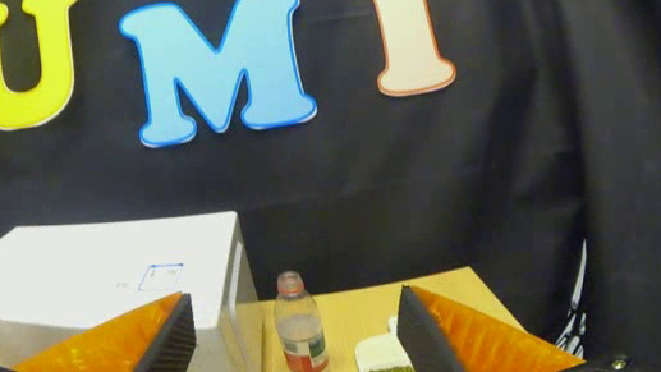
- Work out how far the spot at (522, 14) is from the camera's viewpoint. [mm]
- The z-distance from the camera to the spot at (522, 14) is 719 mm.
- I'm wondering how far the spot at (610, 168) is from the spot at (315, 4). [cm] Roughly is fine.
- The spot at (315, 4) and the spot at (610, 168) sit about 65 cm from each other.
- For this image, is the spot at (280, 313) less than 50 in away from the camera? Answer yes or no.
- Yes
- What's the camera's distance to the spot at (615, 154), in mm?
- The spot at (615, 154) lies at roughly 613 mm from the camera.
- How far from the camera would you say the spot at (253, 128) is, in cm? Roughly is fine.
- Measured from the camera, the spot at (253, 128) is 74 cm away.
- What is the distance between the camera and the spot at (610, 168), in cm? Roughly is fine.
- Seen from the camera, the spot at (610, 168) lies at a depth of 63 cm.
